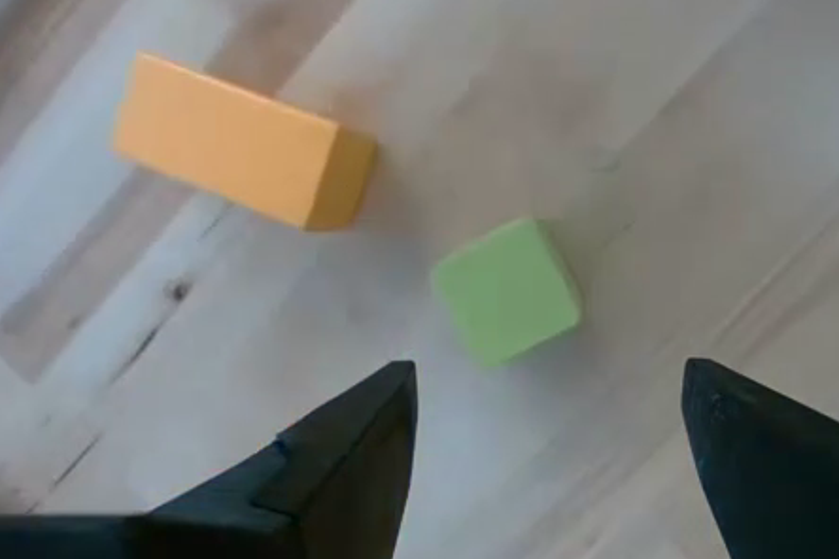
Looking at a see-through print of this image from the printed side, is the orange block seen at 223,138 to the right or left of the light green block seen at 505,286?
left
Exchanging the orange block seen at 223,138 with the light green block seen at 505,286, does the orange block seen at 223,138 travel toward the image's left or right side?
right
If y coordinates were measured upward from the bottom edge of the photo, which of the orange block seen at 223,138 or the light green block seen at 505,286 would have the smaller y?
the light green block
